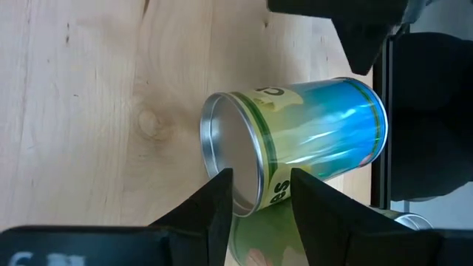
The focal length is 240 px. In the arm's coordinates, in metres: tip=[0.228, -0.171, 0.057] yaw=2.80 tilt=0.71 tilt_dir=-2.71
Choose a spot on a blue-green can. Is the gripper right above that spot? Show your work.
Blue-green can: at (295, 144)
Spot straight below the gripper: (260, 177)
Error right in the image ≈ 0.017 m
Error up in the image ≈ 0.016 m
Image right, in the arm's axes = (cos(yaw), sin(yaw)) = (cos(2.80), sin(2.80)) = (-0.942, 0.335)
Image up, in the arm's axes = (-sin(yaw), cos(yaw)) = (-0.335, -0.942)
Move = error right × image right + error up × image up = 0.017 × (-0.942, 0.335) + 0.016 × (-0.335, -0.942) = (-0.021, -0.009) m
New position = tip + move = (0.228, -0.171) + (-0.021, -0.009) = (0.207, -0.180) m
Distance to move = √((-0.021)² + (-0.009)²) = 0.023 m
Lined up (within 0.02 m)? 0.023 ≥ 0.02, so no
